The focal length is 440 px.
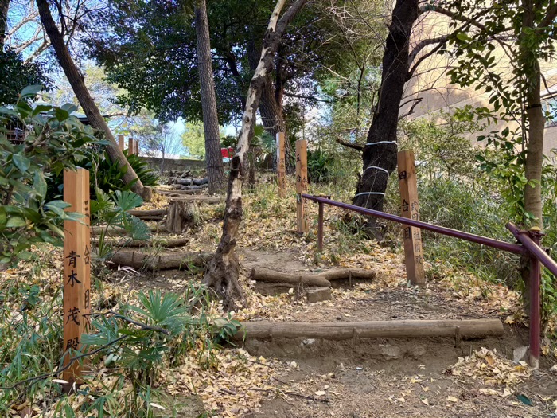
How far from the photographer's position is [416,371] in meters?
2.80

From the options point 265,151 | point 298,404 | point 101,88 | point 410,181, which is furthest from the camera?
point 101,88

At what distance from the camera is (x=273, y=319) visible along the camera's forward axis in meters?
3.44

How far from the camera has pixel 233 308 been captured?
351cm

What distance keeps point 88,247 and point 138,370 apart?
717 millimetres

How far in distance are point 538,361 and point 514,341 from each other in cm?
26

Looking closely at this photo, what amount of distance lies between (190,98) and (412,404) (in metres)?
12.6

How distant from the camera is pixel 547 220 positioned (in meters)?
3.98

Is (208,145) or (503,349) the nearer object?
(503,349)

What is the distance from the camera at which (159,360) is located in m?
2.28

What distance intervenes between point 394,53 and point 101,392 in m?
5.09

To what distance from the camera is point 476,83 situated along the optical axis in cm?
1006

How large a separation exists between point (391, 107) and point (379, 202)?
1225 millimetres

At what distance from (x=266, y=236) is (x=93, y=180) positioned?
2.96 metres

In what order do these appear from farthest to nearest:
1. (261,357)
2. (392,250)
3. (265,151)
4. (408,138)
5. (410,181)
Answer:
(265,151), (408,138), (392,250), (410,181), (261,357)

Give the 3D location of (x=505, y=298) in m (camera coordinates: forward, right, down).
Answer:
(3.46, 1.78, 0.70)

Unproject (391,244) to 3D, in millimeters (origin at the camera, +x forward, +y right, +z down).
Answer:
(5547, 1422, 439)

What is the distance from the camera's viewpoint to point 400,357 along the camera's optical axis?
2.93 meters

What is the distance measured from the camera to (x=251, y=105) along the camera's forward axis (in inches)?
165

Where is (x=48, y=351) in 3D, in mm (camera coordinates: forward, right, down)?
(2516, -1310, 810)

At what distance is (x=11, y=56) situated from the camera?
980 centimetres

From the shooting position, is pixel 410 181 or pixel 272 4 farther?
pixel 272 4

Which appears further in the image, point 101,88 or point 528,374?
point 101,88
